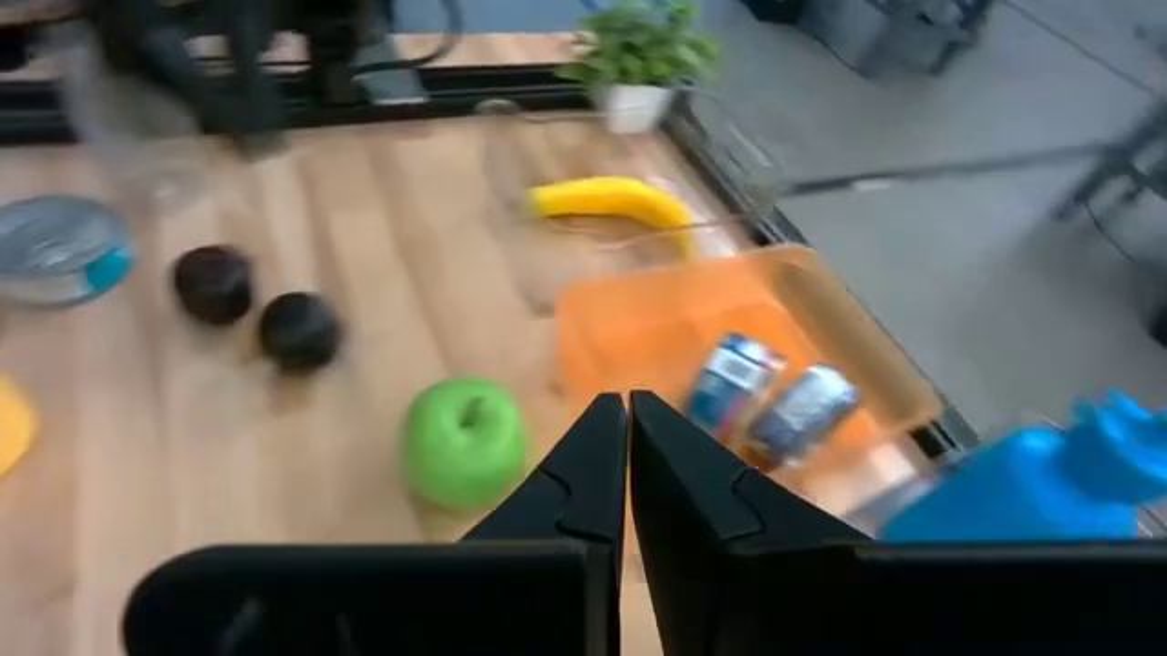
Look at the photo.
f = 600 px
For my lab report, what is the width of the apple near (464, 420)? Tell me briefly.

About 7.1 cm across.

